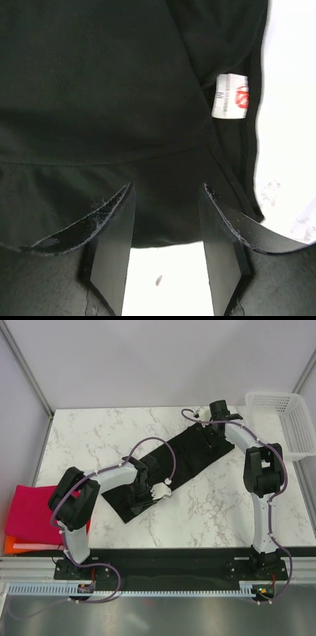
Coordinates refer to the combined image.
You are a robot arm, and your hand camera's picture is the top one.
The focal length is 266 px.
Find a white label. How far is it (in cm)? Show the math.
Pixel: (231, 95)
Edge pixels: (228, 118), (234, 74)
Apparent size = sqrt((234 - 228)**2 + (118 - 74)**2) = 44 px
Real size ~ 3.1 cm
Distance = focal length * real size / apparent size = 266 * 3.1 / 44 = 18.7 cm
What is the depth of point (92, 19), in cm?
15.2
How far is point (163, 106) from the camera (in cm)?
17.6
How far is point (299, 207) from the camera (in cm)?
23.1
